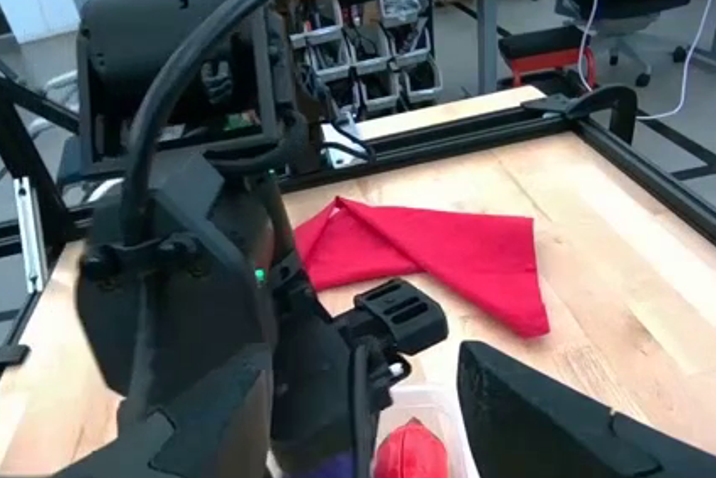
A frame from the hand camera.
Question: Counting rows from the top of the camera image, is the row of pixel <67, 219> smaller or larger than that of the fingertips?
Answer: The row number is smaller for pixel <67, 219>.

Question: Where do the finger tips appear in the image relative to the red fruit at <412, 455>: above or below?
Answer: In the image, the finger tips are above the red fruit at <412, 455>.

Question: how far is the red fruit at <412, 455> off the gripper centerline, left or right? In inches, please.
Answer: About 2.1 inches to the right, I think.

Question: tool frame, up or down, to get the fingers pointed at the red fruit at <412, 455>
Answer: You'd move down.

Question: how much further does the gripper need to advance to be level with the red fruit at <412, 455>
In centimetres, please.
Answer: 18.8 centimetres along the approach axis.

